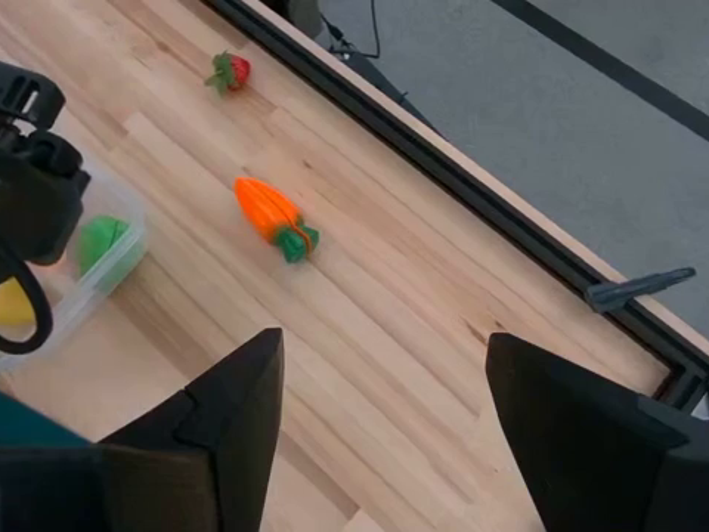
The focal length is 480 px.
**Question:** Because of the container seen at (110, 274), which side of the frame is the risky lane, left or right?
**Answer:** left

**Question:** If I nudge the dark frame rail seen at (457, 178) away from the carrot seen at (272, 215), which way does it travel in the photo, left or right?
**Answer:** right

**Question:** Would shifting the gripper to the right, as the camera sees it, shrink its sideways misalignment with the dark frame rail seen at (457, 178)?
**Answer:** yes

